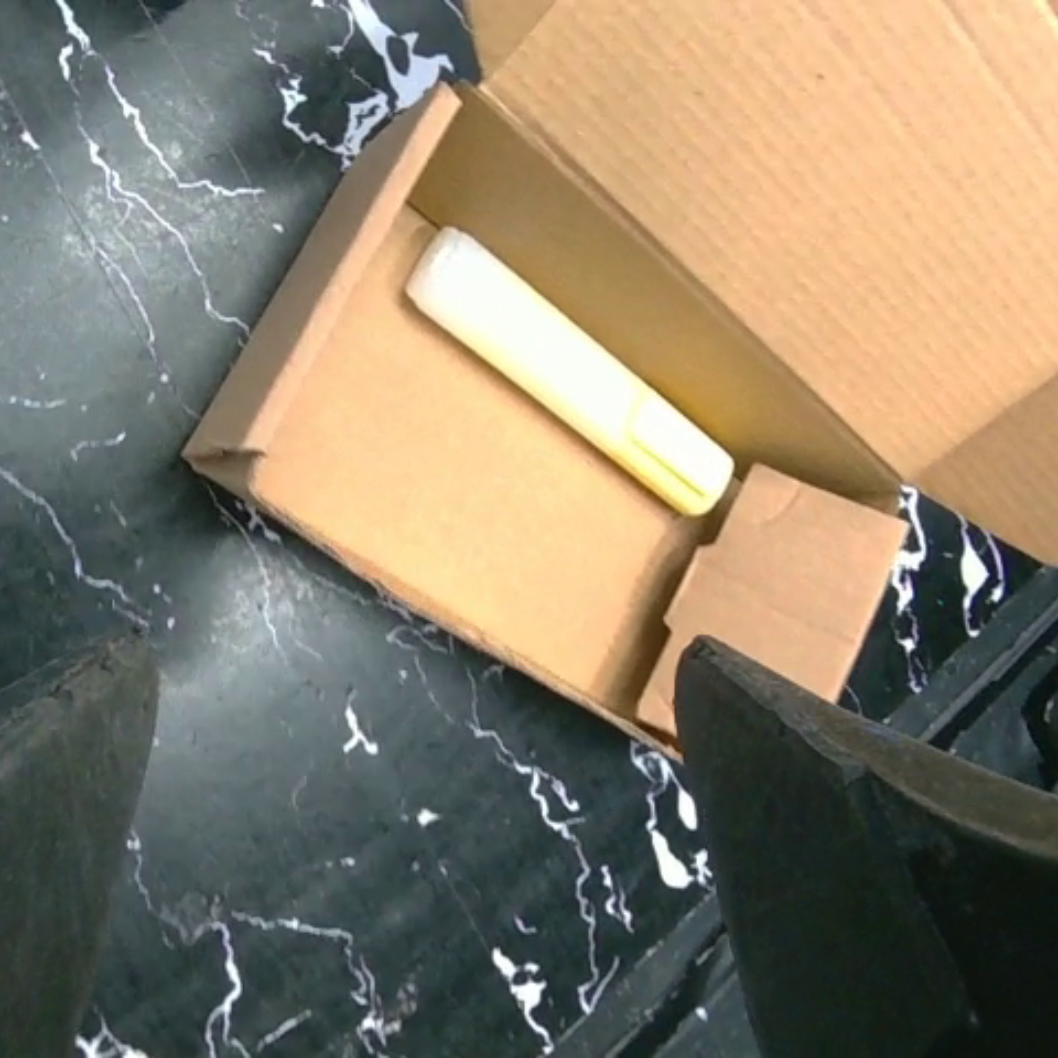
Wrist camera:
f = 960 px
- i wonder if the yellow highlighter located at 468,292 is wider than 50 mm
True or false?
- false
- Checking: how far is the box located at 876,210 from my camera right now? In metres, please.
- 0.223 m
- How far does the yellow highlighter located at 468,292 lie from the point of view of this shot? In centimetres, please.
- 24.9 cm
